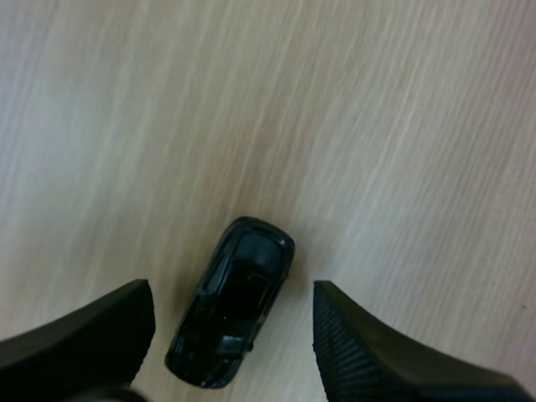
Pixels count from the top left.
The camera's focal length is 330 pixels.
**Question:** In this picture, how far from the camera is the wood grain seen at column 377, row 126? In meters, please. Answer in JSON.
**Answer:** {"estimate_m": 0.131}

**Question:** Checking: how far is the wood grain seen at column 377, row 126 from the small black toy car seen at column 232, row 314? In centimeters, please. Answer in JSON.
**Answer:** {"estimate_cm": 9.3}

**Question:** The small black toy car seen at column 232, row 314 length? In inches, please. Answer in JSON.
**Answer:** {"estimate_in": 2.7}

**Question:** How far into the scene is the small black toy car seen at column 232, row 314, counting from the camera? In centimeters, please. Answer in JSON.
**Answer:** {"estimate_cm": 11.7}

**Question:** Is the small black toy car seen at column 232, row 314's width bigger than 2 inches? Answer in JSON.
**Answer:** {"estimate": false}

